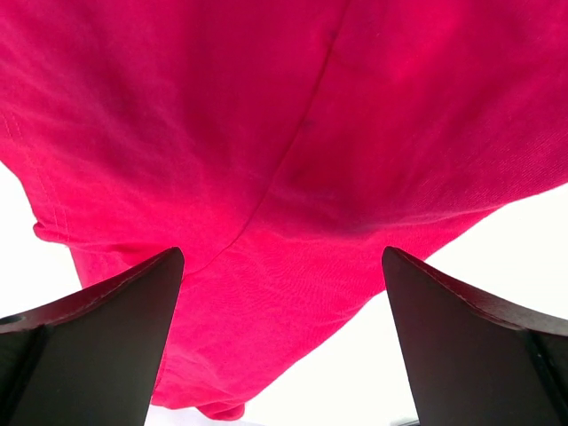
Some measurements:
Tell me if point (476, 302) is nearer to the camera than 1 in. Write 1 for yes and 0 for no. 0
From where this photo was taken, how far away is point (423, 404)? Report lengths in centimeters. 11 cm.
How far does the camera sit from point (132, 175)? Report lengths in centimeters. Around 19 cm.
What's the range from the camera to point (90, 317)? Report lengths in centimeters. That's 8 cm.
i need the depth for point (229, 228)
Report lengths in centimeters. 21 cm.
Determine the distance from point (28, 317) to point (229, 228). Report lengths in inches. Just about 5 in.
